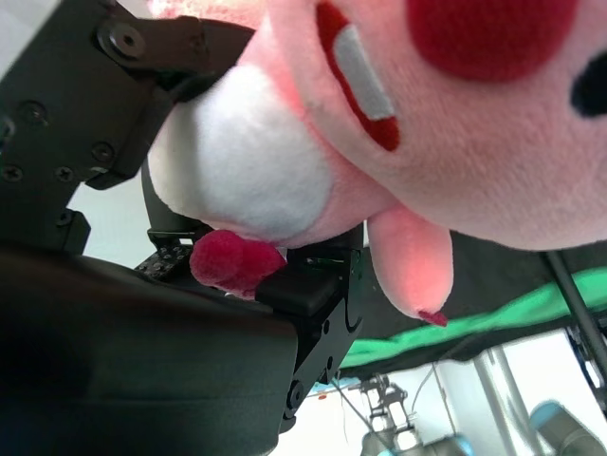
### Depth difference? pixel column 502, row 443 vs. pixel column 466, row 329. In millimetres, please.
667 mm

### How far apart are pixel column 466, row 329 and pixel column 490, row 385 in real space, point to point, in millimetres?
941 mm

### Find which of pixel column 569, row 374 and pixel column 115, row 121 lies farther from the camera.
pixel column 569, row 374

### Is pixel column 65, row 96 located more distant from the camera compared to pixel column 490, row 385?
nope

